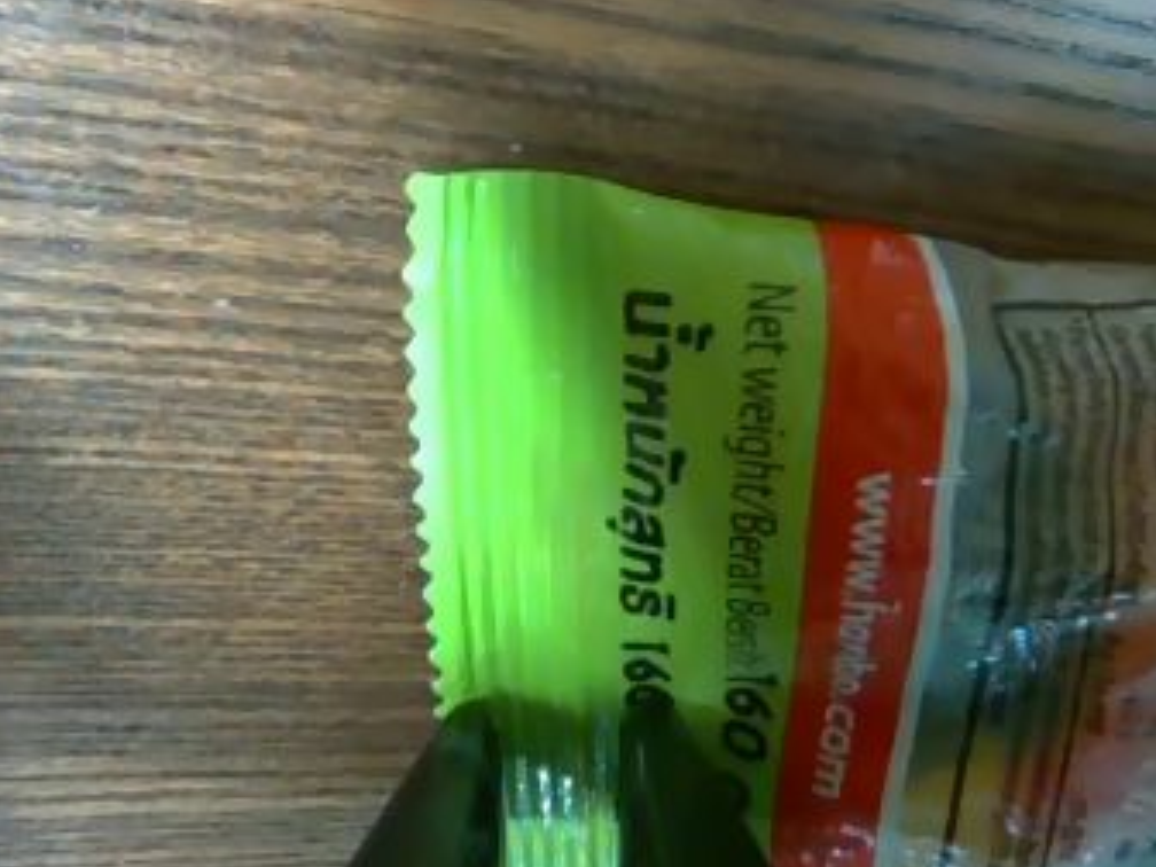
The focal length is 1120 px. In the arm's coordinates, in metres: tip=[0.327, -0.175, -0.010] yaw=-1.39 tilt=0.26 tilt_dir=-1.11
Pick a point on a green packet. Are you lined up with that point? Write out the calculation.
Green packet: at (1119, 569)
Going straight down, the gripper lands at: (555, 762)
Offset right in the image ≈ 0.041 m
Offset up in the image ≈ 0.021 m
Image right, in the arm's axes = (cos(yaw), sin(yaw)) = (cos(-1.39), sin(-1.39)) = (0.180, -0.984)
Image up, in the arm's axes = (-sin(yaw), cos(yaw)) = (0.984, 0.180)
Move = offset right × image right + offset up × image up = 0.041 × (0.180, -0.984) + 0.021 × (0.984, 0.180) = (0.028, -0.037) m
New position = tip + move = (0.327, -0.175) + (0.028, -0.037) = (0.355, -0.212) m
Length of the move = √(0.028² + (-0.037)²) = 0.046 m
Lined up (within 0.02 m)? 0.046 ≥ 0.02, so no
